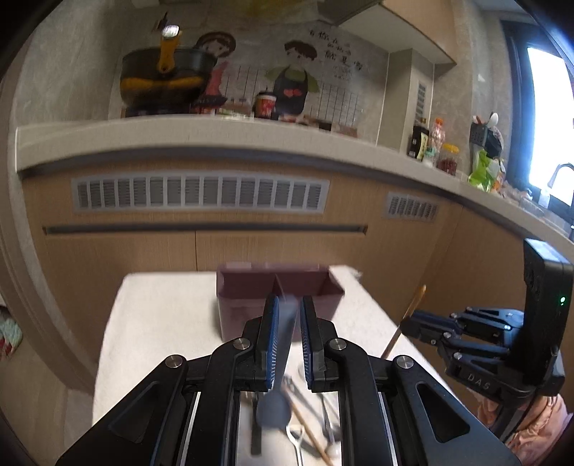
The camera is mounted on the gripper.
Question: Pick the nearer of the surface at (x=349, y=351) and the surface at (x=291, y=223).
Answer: surface at (x=349, y=351)

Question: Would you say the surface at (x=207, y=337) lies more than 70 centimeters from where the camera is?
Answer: No

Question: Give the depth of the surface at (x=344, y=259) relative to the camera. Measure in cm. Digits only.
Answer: 61.2

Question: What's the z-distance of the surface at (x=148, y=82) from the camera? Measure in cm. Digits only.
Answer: 36.7

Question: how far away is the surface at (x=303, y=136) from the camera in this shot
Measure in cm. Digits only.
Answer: 39.6

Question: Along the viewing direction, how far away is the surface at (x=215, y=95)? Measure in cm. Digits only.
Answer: 75.5

